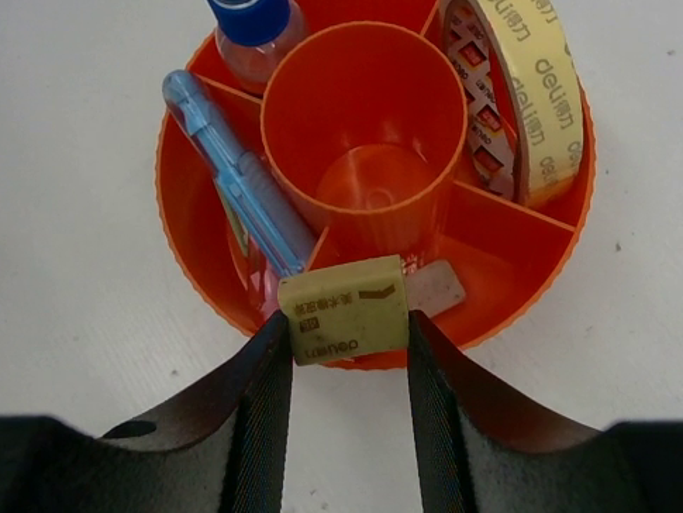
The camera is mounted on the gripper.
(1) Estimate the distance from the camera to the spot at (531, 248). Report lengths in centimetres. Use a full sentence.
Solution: The camera's distance to the spot at (531, 248) comes out to 20 cm.
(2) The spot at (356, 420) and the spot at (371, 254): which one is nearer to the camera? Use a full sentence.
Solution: Looking at the spot at (356, 420) and the spot at (371, 254), what sits nearer the lens is the spot at (371, 254).
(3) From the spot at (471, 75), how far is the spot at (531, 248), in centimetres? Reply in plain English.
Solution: Straight-line distance, the spot at (471, 75) to the spot at (531, 248): 8 cm.
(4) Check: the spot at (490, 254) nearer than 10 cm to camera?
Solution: nope
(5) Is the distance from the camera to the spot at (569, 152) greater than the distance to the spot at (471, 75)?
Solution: nope
